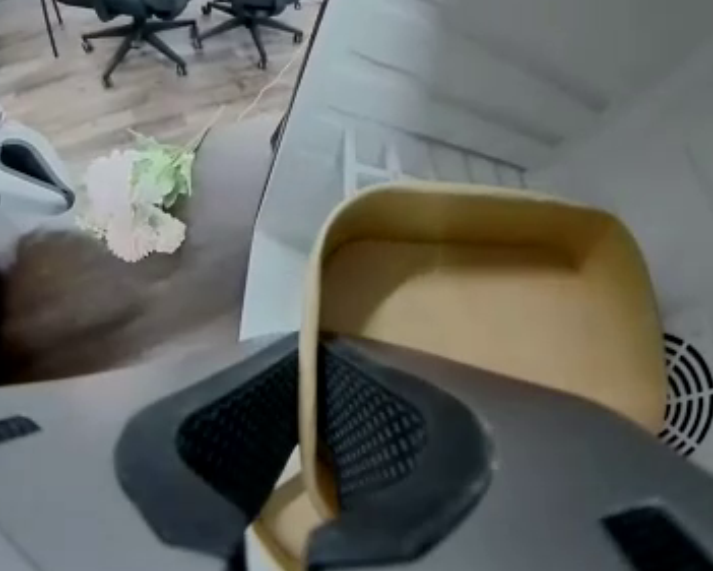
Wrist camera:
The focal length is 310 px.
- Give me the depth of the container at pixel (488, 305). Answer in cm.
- Roughly 15.8 cm.
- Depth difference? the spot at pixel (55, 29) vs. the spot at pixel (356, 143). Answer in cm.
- Roughly 65.7 cm farther from the camera.
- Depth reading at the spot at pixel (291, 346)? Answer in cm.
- It's roughly 10.8 cm from the lens.
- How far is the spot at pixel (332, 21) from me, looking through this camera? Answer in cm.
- The spot at pixel (332, 21) sits about 10.6 cm away.
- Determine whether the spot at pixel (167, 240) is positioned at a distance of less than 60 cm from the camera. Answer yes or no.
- Yes
